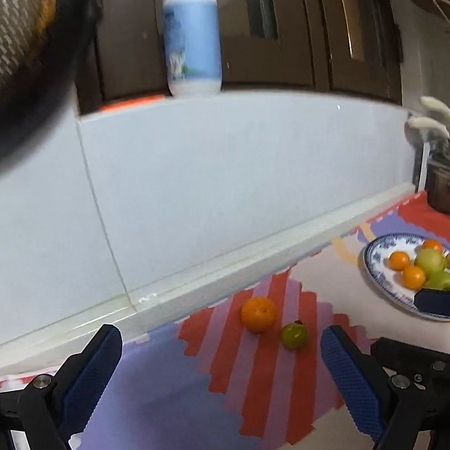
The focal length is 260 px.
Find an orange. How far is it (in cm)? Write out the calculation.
Location: (258, 312)
Endpoints: (253, 332), (263, 297)
Size in pixels = √((263 − 253)² + (332 − 297)²) = 36 px
Real size ≈ 4.0 cm
Distance = focal length × real size ÷ size in pixels = 260 × 4.0 ÷ 36 = 28.9 cm
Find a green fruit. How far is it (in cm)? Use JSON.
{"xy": [294, 335], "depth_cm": 25.3}
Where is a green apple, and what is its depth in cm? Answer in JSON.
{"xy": [430, 259], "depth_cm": 29.2}
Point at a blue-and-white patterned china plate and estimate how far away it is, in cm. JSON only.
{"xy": [375, 255], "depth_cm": 36.7}
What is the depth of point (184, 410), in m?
0.214
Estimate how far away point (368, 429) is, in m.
0.060
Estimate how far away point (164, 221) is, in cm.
26.5
